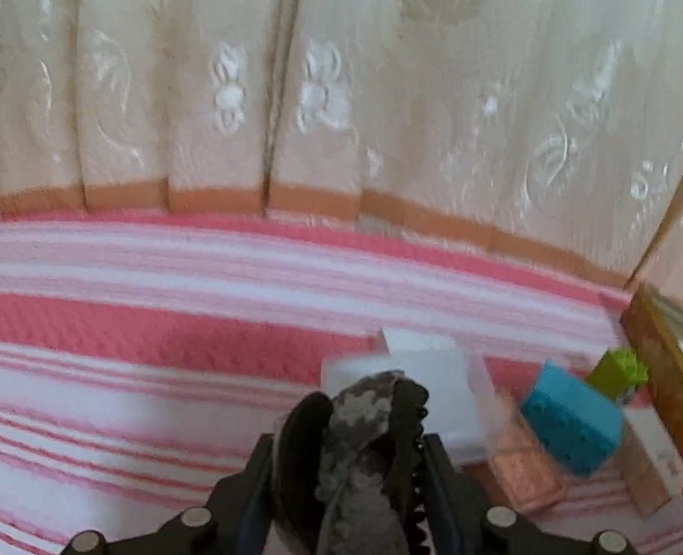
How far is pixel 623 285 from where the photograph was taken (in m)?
0.467

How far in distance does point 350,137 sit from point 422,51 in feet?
0.370

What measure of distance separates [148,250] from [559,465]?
33.0cm

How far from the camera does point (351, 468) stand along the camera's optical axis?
0.089m

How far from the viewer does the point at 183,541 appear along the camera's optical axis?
61mm

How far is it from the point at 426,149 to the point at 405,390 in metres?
0.304

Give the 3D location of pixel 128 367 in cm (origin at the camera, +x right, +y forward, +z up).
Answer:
(-11.5, 17.9, -4.4)

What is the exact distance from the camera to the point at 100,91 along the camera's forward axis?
0.272 meters

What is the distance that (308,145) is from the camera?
32.8cm

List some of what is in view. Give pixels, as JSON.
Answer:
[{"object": "clear plastic box", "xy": [449, 400]}]

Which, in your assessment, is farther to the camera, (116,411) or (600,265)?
(600,265)

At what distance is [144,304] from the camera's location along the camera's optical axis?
0.227 meters

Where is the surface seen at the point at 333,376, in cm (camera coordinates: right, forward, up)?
(-0.4, 17.0, -4.5)

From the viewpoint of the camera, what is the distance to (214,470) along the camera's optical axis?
0.141 meters

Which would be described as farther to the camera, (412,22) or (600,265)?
(600,265)

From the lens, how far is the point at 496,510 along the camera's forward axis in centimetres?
6.9

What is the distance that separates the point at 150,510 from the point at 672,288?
757mm
